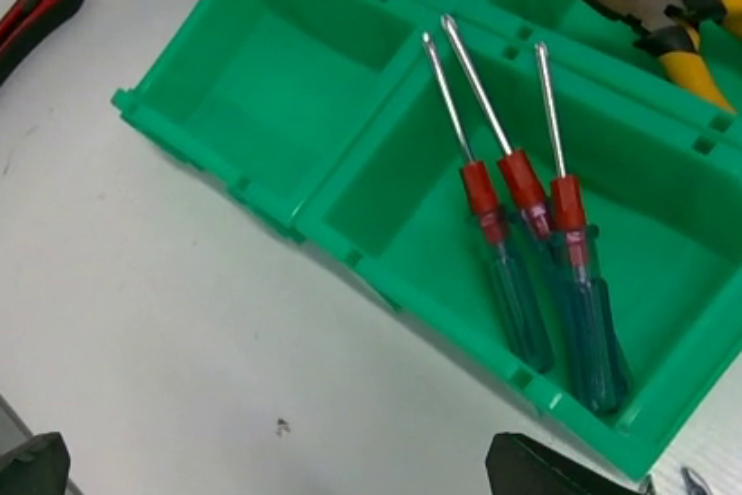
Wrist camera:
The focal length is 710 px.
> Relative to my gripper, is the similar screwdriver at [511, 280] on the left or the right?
Right.
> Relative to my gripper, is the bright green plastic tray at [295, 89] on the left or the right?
Right.
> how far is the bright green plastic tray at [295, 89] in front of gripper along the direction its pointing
12.6in.
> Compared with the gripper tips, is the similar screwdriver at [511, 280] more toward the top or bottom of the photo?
Top.
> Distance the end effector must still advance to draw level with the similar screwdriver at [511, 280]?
5.8in.
